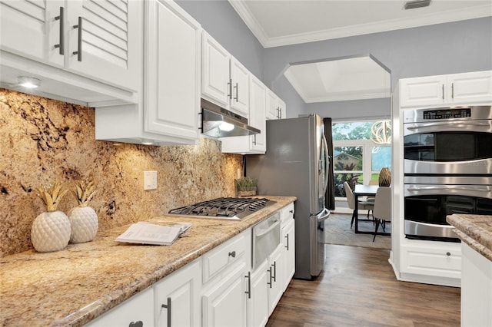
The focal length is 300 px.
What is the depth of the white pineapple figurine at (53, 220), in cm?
114.3
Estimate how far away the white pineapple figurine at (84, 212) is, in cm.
127.3
